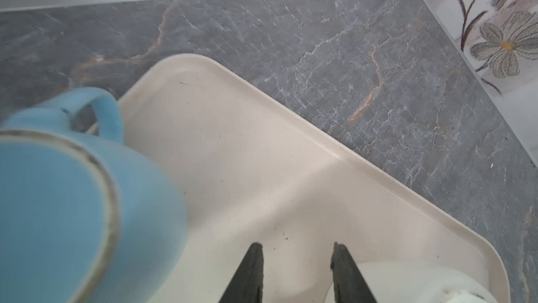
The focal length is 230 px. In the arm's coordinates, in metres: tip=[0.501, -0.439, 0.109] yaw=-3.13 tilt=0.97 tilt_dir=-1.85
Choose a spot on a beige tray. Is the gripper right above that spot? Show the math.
Beige tray: at (275, 186)
Where the gripper would land: (253, 247)
Error right in the image ≈ 0.015 m
Error up in the image ≈ 0.042 m
Image right, in the arm's axes = (cos(yaw), sin(yaw)) = (cos(-3.13), sin(-3.13)) = (-1.000, -0.012)
Image up, in the arm's axes = (-sin(yaw), cos(yaw)) = (0.012, -1.000)
Move = error right × image right + error up × image up = 0.015 × (-1.000, -0.012) + 0.042 × (0.012, -1.000) = (-0.014, -0.042) m
Goal = tip + move = (0.501, -0.439) + (-0.014, -0.042) = (0.487, -0.481) m
Distance to move = √((-0.014)² + (-0.042)²) = 0.044 m
Lined up (within 0.02 m)? 0.044 ≥ 0.02, so no
